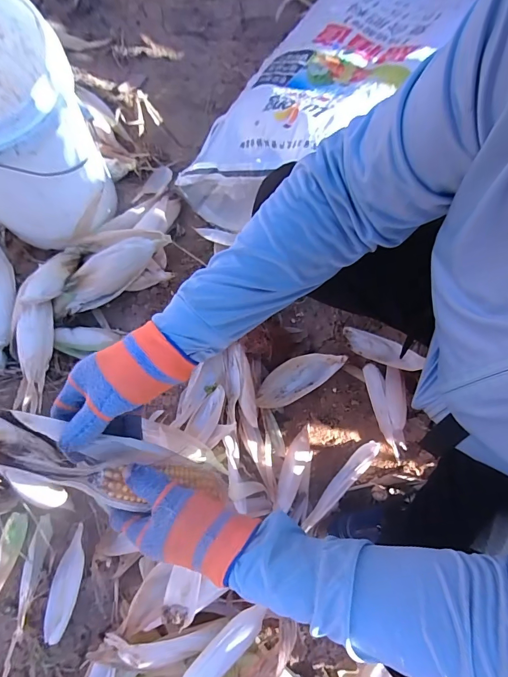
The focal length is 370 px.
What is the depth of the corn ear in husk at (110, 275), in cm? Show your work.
Edge pixels: (54, 312), (166, 241)
Physical size ≈ 28.0 cm
Size in pixels = √((166 − 54)² + (312 − 241)²) = 133 px
Distance from the camera = focal length × physical size / size in pixels = 370 × 28.0 / 133 = 77.9 cm
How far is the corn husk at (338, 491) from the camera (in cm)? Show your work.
Edge pixels: (377, 442), (303, 530)
Physical size ≈ 24.2 cm
Size in pixels = √((377 − 303)² + (530 − 442)²) = 115 px
Distance from the camera = focal length × physical size / size in pixels = 370 × 24.2 / 115 = 77.9 cm
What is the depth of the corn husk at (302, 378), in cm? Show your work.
Edge pixels: (261, 408), (345, 355)
Physical size ≈ 21.6 cm
Size in pixels = √((345 − 261)² + (408 − 355)²) = 99 px
Distance from the camera = focal length × physical size / size in pixels = 370 × 21.6 / 99 = 80.7 cm
